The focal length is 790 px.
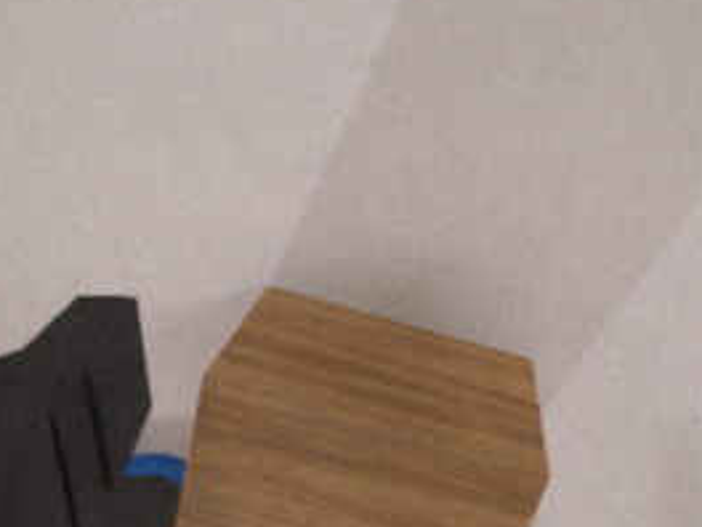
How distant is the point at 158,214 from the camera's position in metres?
0.178

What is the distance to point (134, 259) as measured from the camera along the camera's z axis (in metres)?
0.182

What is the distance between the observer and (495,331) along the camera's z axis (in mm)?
175

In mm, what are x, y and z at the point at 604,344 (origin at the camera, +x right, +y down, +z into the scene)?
(55, 18, 172)

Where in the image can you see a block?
(360,435)

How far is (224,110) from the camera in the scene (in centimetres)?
16.9

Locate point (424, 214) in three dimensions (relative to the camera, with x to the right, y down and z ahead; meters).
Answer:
(0.015, -0.010, 0.169)

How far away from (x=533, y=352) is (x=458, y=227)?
3.3 cm

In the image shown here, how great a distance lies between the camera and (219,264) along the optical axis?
18.0cm

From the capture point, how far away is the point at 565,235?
166 mm

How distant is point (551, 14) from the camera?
15.4 centimetres

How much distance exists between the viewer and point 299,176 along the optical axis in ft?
0.560
